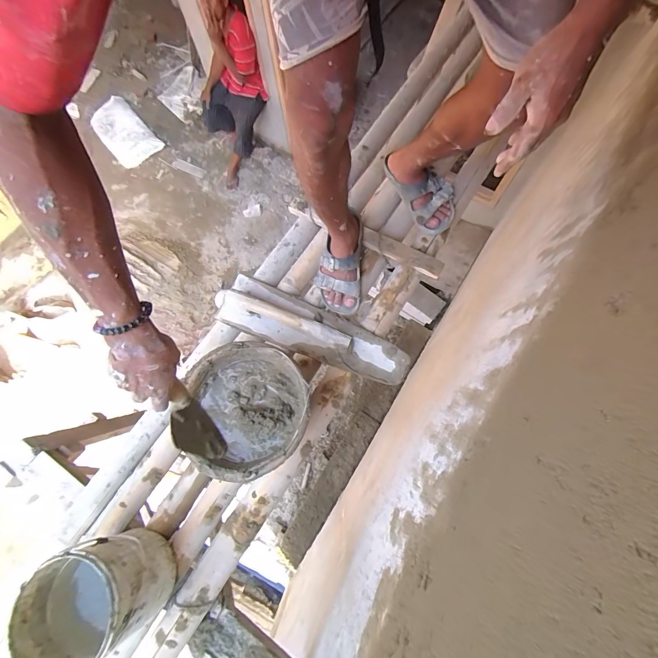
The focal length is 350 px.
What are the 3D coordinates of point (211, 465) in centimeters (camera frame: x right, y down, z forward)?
(-21.7, 25.3, 64.1)

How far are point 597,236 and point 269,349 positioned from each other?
62.5cm

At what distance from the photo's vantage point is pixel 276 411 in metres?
0.69

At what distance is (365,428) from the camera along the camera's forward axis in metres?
2.72

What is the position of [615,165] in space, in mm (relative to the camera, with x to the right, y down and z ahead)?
(611, -348, 740)

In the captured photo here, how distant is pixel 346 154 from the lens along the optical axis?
0.57 meters

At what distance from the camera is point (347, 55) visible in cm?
40.6

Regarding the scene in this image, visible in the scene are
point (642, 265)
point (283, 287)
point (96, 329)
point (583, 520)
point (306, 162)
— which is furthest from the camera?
point (283, 287)

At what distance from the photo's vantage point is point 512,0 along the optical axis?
1.432ft

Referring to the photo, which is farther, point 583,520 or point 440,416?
point 440,416

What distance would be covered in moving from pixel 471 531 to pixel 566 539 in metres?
0.18

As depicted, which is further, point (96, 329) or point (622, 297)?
point (622, 297)

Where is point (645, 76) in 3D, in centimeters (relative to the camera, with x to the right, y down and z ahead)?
(84.4, -67.3, 92.4)

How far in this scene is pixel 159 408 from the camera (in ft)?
1.54

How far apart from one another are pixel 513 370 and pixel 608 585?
1.432 feet

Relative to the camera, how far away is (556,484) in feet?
1.10

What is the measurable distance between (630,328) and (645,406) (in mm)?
116

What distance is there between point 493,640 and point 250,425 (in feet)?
1.61

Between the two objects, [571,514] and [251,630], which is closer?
[571,514]

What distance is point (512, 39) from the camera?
46.0 centimetres

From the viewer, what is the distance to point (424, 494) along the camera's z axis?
71.0cm

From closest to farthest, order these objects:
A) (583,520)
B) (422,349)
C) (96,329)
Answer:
(583,520) < (96,329) < (422,349)

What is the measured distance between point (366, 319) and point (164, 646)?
82.1 centimetres
